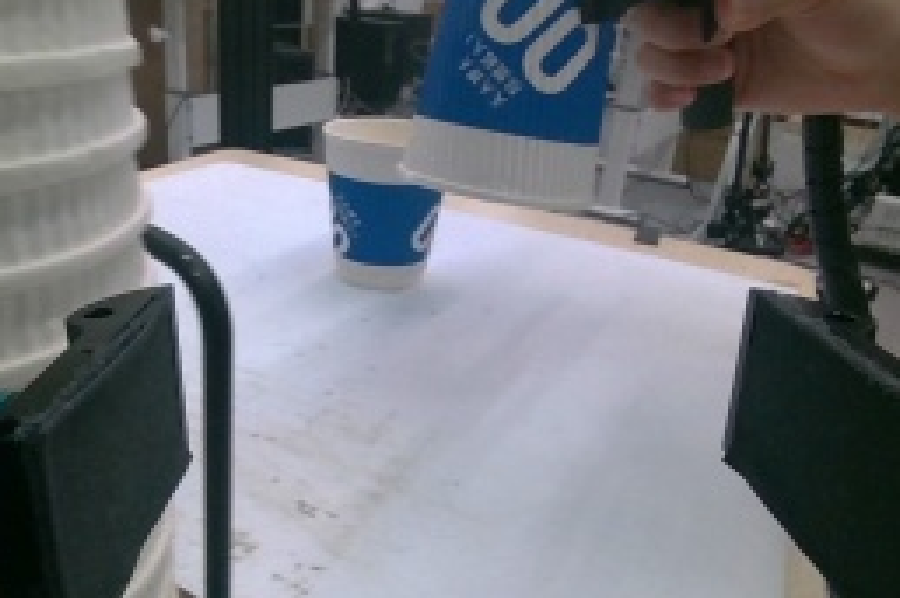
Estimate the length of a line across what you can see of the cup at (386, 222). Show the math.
Actual span ≈ 10.8 cm
Opposite edges: (377, 120), (393, 287)
Apparent span = sqrt((393 - 377)^2 + (287 - 120)^2) = 168 px
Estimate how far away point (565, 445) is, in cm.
33.1
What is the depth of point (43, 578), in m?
0.070
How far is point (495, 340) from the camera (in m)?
0.419
